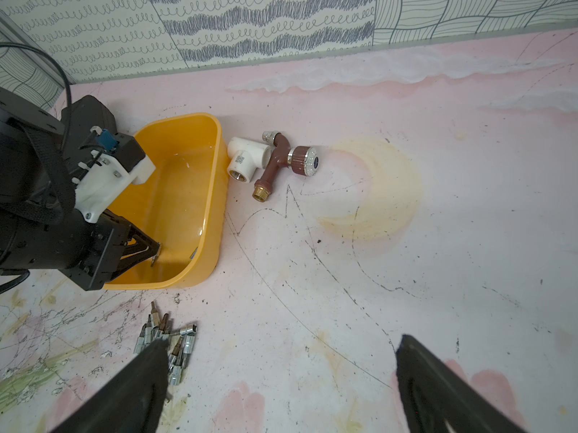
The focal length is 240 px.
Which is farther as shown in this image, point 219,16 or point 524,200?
point 219,16

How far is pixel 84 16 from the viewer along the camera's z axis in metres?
0.49

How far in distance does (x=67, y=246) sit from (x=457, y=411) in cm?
29.1

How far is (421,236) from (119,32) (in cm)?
69.6

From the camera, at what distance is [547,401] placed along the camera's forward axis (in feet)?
0.72

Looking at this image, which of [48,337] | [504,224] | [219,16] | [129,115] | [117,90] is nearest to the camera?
[504,224]

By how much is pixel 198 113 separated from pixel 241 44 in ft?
0.77

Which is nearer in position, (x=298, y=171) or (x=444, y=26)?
(x=298, y=171)

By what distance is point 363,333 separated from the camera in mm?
266

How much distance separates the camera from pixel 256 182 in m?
0.34

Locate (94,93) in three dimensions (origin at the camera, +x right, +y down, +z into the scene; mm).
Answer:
(-480, -283, 574)

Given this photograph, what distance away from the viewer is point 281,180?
1.193ft

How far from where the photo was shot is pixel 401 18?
0.42 meters

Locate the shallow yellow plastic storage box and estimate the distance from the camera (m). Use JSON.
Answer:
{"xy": [212, 225], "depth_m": 0.299}

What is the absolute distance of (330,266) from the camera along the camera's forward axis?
301mm

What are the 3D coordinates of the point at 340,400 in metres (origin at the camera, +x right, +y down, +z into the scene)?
(0.050, 0.170, 0.247)

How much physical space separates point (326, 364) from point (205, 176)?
0.30 metres

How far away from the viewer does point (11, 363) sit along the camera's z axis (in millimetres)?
332
